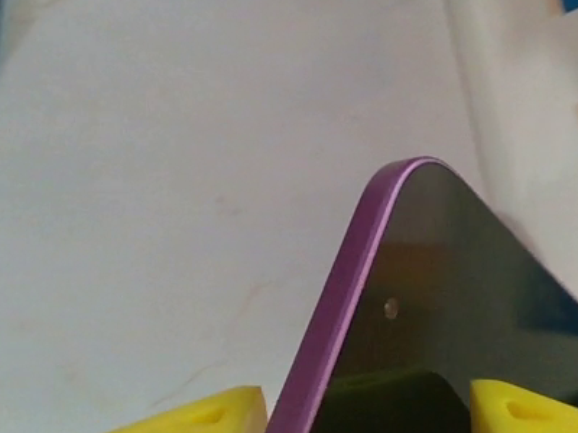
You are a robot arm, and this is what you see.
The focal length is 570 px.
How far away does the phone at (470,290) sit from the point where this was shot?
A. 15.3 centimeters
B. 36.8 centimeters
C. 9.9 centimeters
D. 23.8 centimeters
C
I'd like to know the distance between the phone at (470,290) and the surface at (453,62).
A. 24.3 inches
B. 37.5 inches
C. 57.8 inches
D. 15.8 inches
A
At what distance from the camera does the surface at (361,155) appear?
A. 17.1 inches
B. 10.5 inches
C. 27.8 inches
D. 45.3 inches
A
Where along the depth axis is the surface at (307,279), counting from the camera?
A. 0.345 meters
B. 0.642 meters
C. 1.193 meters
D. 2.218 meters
A
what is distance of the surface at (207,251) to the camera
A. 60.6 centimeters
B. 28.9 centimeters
B
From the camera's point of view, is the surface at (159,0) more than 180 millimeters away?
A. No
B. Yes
B
